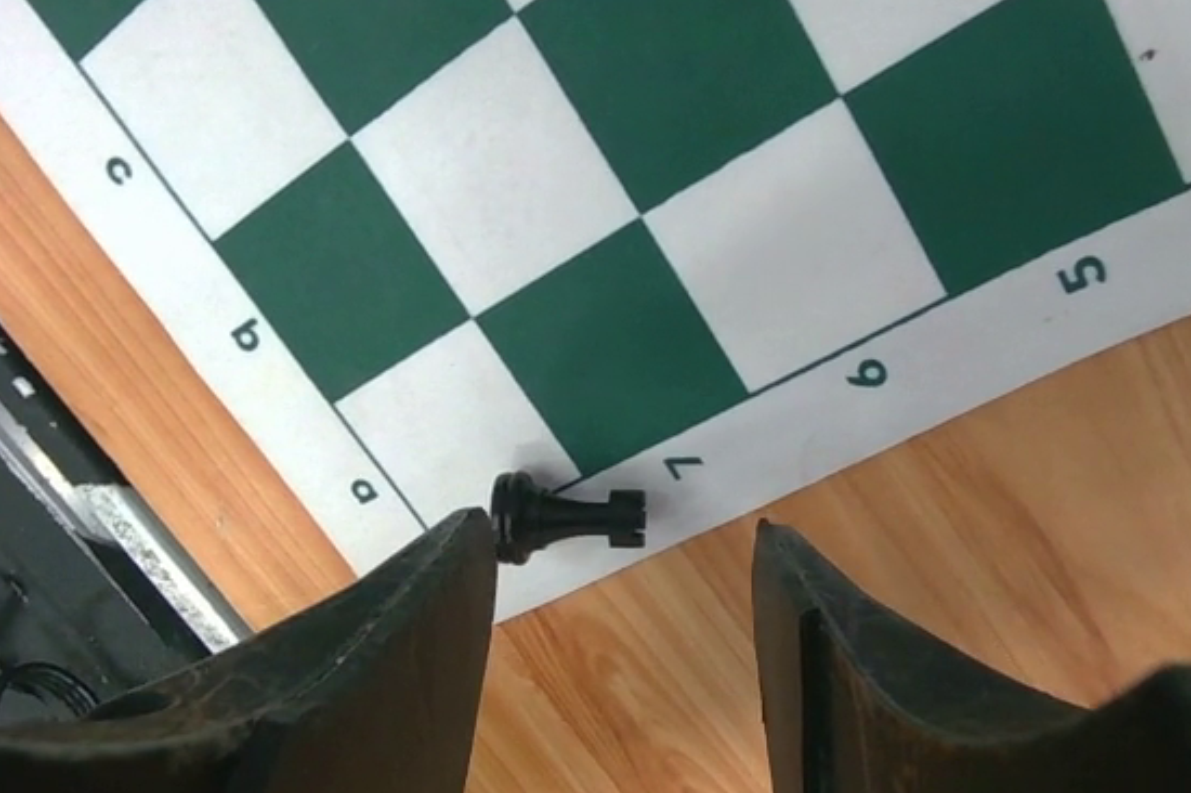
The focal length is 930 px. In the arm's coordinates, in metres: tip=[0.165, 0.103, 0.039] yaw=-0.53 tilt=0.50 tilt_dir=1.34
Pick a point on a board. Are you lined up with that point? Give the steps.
Board: pixel (598, 198)
Going straight down, the gripper lands at: (649, 463)
Offset right in the image ≈ -0.008 m
Offset up in the image ≈ 0.049 m
Image right, in the arm's axes = (cos(yaw), sin(yaw)) = (cos(-0.53), sin(-0.53)) = (0.863, -0.506)
Image up, in the arm's axes = (-sin(yaw), cos(yaw)) = (0.506, 0.863)
Move = offset right · image right + offset up · image up = -0.008 · (0.863, -0.506) + 0.049 · (0.506, 0.863) = (0.018, 0.046) m
Goal = tip + move = (0.165, 0.103) + (0.018, 0.046) = (0.183, 0.149) m
Distance to move = √(0.018² + 0.046²) = 0.049 m
Lined up (within 0.02 m)? 0.049 ≥ 0.02, so no
